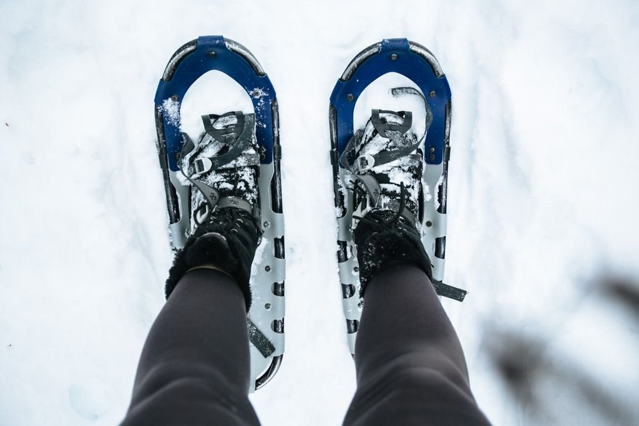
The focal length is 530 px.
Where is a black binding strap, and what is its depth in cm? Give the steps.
Position in the image: (233, 145)
Opposite edges: (188, 175), (254, 115)
Span in pixels = sqrt((254 - 188)^2 + (175 - 115)^2) = 89 px
Physical span ≈ 14.6 cm
Depth = focal length * physical span / span in pixels = 530 * 14.6 / 89 = 86.9 cm
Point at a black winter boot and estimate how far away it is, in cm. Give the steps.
Position in the image: (221, 201)
Opposite edges: (229, 112), (246, 308)
Span in pixels = sqrt((246 - 229)^2 + (308 - 112)^2) = 197 px
Physical span ≈ 31.1 cm
Depth = focal length * physical span / span in pixels = 530 * 31.1 / 197 = 83.7 cm
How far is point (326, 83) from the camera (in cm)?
92.8
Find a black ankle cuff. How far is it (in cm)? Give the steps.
Position in the image: (218, 256)
Opposite edges: (171, 266), (255, 249)
Span in pixels = sqrt((255 - 171)^2 + (266 - 249)^2) = 86 px
Physical span ≈ 11.1 cm
Depth = focal length * physical span / span in pixels = 530 * 11.1 / 86 = 68.4 cm
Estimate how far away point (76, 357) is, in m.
0.970
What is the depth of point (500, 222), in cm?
95.2
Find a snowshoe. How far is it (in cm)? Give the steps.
Position in the image: (216, 156)
Opposite edges: (198, 38), (272, 375)
Span in pixels = sqrt((272 - 198)^2 + (375 - 38)^2) = 345 px
Physical span ≈ 57.9 cm
Depth = focal length * physical span / span in pixels = 530 * 57.9 / 345 = 88.9 cm
